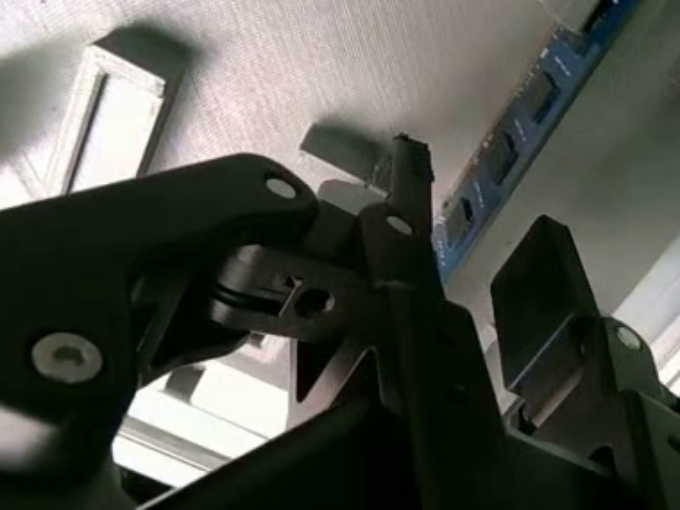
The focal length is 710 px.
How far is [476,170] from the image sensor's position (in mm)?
156

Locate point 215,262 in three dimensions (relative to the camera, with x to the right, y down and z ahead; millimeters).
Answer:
(-17, 1, 104)

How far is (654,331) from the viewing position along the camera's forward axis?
18.5 centimetres

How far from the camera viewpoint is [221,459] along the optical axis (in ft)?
0.76

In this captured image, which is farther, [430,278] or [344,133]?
[344,133]

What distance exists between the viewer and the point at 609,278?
0.17 m

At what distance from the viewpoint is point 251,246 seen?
0.10 meters

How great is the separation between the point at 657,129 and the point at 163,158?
11.5 centimetres

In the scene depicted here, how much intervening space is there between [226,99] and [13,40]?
0.05 m

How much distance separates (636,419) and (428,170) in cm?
6.6

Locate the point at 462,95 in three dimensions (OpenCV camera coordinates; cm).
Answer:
(2.7, -3.5, 15.6)

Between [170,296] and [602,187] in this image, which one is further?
[602,187]

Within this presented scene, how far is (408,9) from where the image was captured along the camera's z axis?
0.15m

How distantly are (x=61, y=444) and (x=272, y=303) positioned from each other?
0.05 metres

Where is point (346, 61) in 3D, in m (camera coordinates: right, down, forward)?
(0.002, -0.042, 0.156)

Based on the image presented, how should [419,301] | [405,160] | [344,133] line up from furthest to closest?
[344,133] > [405,160] > [419,301]

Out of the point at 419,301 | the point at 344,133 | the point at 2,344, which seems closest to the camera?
the point at 2,344

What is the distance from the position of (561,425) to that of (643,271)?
2.95 inches

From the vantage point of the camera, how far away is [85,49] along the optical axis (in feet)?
0.49

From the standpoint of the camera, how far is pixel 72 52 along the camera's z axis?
0.16 m

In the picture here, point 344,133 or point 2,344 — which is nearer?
point 2,344

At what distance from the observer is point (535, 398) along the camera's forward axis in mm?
126

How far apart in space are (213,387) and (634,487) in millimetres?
151
